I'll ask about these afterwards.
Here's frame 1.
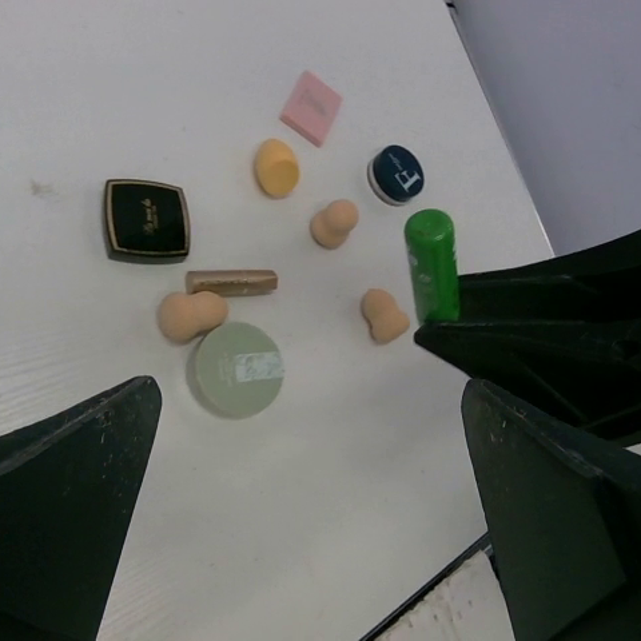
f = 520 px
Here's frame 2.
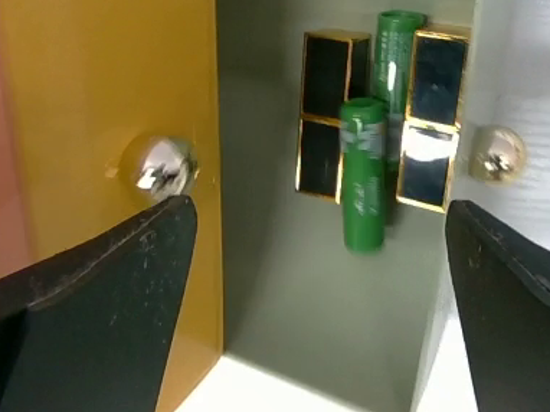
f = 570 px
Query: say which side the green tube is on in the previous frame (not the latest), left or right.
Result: right
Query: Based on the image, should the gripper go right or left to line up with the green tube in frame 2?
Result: right
